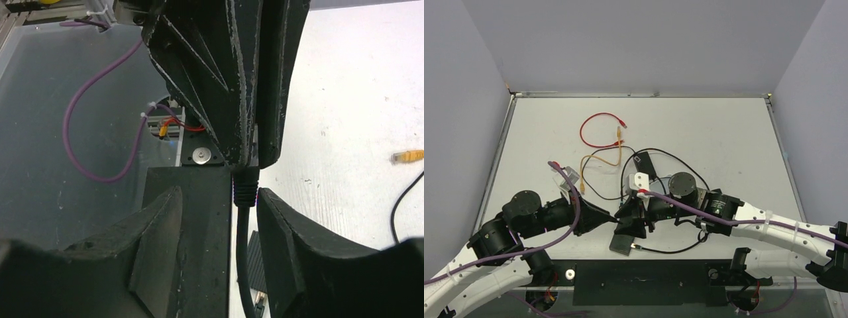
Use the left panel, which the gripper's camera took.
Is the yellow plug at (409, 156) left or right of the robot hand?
Right

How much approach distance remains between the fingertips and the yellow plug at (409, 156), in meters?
0.174 meters

